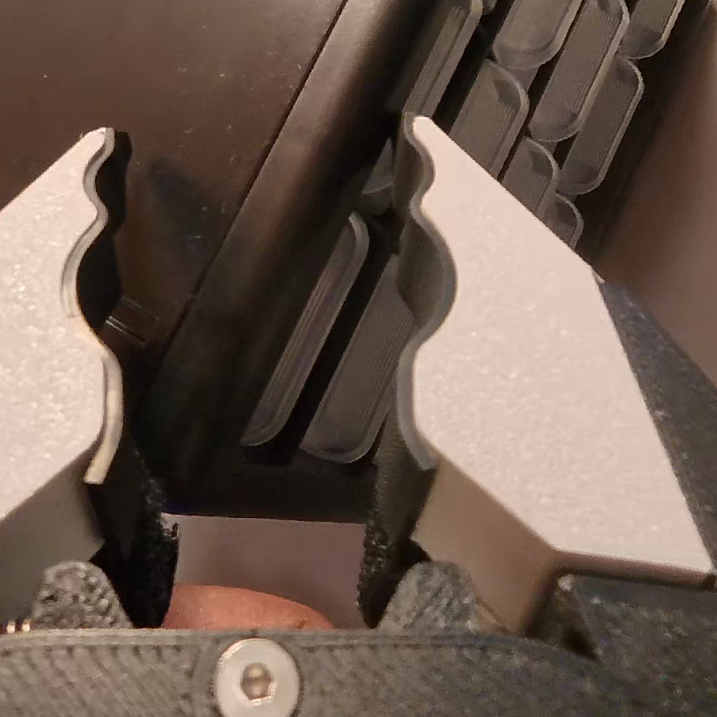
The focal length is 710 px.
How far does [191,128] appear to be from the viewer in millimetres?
140

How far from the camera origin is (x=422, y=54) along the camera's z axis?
5.43 inches

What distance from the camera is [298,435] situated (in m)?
0.180

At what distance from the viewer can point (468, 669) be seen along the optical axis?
0.194 ft

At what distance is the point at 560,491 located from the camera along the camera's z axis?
75 millimetres

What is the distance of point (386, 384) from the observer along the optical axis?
205 millimetres
